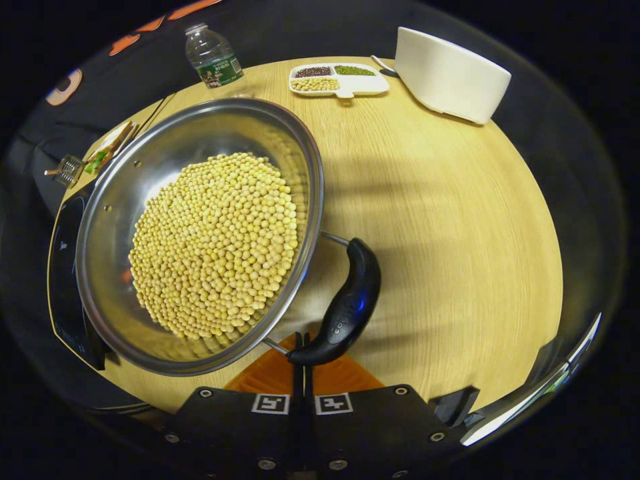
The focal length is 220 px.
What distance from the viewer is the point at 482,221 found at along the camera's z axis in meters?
0.174

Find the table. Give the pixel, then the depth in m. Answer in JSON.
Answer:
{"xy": [473, 221], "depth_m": 0.176}

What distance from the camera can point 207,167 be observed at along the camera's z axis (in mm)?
200

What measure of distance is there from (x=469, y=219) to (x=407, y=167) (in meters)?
0.088

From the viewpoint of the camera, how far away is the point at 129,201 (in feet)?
0.610

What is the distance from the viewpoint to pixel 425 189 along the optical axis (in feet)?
0.626

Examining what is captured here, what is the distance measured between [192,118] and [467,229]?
0.313m

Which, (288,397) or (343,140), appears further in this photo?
(343,140)

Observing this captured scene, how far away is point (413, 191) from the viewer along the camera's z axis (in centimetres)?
19.1

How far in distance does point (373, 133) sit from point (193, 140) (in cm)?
21.1

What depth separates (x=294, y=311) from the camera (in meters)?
0.167

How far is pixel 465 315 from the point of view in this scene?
0.149 metres

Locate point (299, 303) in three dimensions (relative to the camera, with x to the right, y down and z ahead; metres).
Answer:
(-0.016, 0.060, 0.169)

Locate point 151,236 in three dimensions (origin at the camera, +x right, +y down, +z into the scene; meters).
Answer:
(-0.189, -0.006, 0.186)

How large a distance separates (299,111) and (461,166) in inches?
8.88

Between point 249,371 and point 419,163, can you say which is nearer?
point 249,371

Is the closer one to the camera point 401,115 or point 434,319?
point 434,319

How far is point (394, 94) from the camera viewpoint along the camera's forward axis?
0.251m
